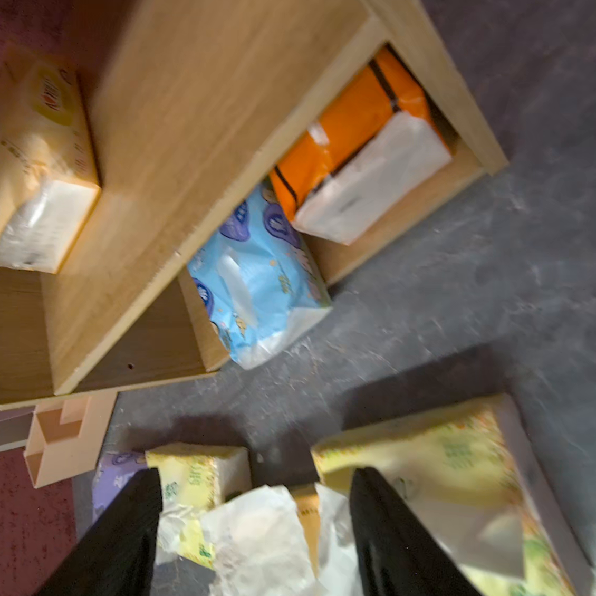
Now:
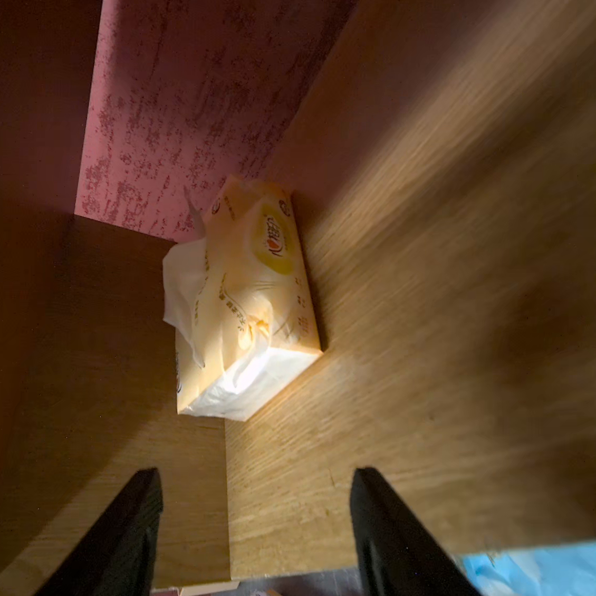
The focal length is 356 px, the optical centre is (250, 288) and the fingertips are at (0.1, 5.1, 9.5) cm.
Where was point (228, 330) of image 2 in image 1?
[14, 174]
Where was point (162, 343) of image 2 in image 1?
out of view
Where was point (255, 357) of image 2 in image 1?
[40, 193]
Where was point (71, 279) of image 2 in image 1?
out of view
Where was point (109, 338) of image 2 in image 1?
out of view
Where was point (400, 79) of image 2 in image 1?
out of view
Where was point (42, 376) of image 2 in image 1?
out of view
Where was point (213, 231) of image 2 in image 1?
out of view
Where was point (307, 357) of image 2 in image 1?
[88, 191]
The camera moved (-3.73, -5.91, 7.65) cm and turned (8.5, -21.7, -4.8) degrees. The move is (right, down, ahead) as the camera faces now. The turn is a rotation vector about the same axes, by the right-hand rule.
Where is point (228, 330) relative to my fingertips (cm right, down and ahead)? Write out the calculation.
In image 1: (14, 174)
Lens distortion: small, but non-square pixels can throw off triangulation
Depth by eye ≈ 18.7 cm
Right of the camera = (x − centre x) × depth ÷ focal length = (228 − 250) × 18.7 ÷ 356 = -1.2 cm
Down from the camera = (y − centre y) × depth ÷ focal length = (330 − 288) × 18.7 ÷ 356 = 2.2 cm
From the fingertips = (right, down, depth) − fingertips = (-1.2, 2.2, 18.7) − (0.1, 5.1, 9.5) = (-1.3, -2.9, 9.2) cm
Would closing now pinch that exact spot? no
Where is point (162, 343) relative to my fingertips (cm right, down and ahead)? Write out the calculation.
In image 1: out of view, so can't triangulate
Depth by eye ≈ 29.4 cm
Right of the camera ≈ -7.2 cm
Down from the camera ≈ 4.2 cm
From the fingertips = (right, down, depth) − fingertips = (-7.2, 4.2, 29.4) − (0.1, 5.1, 9.5) = (-7.3, -0.9, 19.9) cm
Would closing now pinch that exact spot? no
